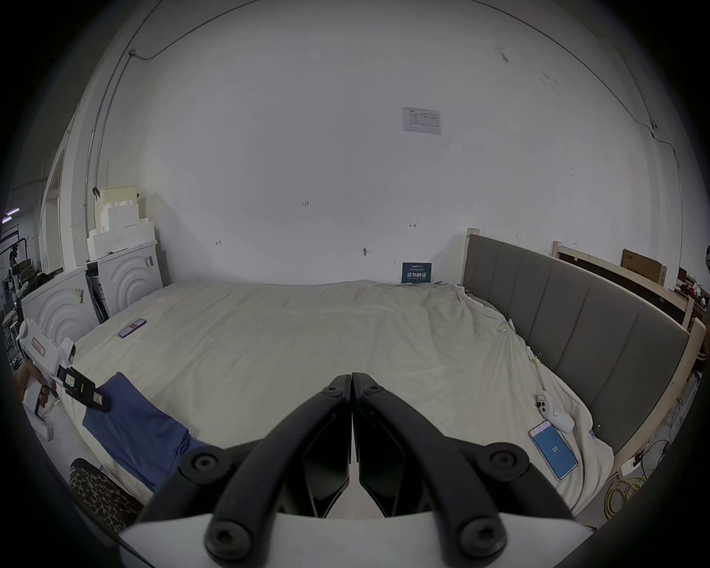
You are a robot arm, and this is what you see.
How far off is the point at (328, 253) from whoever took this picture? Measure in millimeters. 1218 millimeters
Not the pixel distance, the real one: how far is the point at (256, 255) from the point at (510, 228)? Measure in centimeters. 166.3 centimeters
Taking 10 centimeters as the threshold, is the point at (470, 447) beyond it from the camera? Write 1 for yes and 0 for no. 0
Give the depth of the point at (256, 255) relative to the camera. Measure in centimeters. 123.9 centimeters
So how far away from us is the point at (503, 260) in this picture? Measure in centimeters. 71.9 centimeters
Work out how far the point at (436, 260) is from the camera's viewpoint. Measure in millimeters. 1205 millimeters
